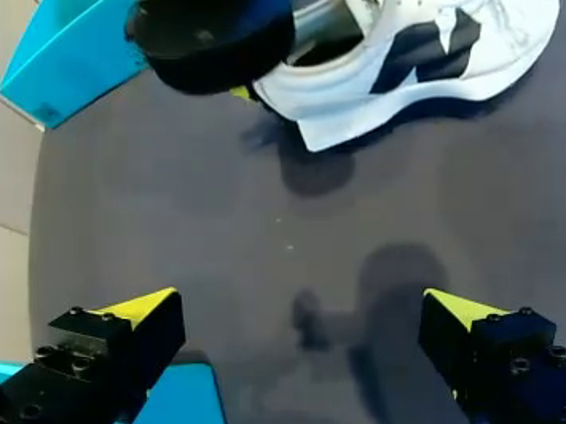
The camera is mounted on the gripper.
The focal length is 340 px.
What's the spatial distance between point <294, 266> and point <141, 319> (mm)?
215 mm.
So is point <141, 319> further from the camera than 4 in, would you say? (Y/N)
N.
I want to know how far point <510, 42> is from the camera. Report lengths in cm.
20.5 cm.
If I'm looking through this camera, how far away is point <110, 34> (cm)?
37.1 cm.
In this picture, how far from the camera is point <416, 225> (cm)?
26.4 cm.
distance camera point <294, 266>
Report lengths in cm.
29.0 cm.
